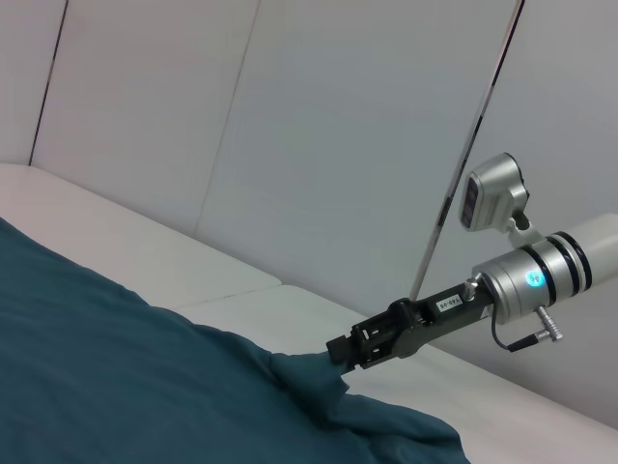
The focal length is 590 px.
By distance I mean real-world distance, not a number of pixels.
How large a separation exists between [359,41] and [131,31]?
405mm

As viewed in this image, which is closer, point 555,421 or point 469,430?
point 469,430

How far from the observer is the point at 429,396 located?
2.021 ft

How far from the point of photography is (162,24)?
959 millimetres

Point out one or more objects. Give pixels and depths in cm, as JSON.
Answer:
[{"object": "pale wall", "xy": [291, 127], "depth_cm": 87.2}, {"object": "shirt", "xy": [146, 388], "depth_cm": 44.8}]

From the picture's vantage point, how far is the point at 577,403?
0.73 metres

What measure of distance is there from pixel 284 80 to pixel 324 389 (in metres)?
0.53

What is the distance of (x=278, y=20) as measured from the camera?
87.2 cm

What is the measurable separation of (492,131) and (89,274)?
515 millimetres

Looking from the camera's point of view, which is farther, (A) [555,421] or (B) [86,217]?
(B) [86,217]

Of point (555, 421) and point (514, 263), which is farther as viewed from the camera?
point (555, 421)

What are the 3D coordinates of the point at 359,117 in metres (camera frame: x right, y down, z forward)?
(0.080, -0.167, 0.826)

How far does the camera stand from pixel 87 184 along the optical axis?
1.05 m

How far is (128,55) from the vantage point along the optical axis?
991 millimetres

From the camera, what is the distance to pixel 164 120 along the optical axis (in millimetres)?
968

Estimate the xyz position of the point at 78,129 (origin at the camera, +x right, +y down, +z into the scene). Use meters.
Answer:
(-0.395, -0.189, 1.047)

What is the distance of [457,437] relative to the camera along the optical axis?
492 millimetres

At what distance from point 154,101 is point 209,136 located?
12.2cm
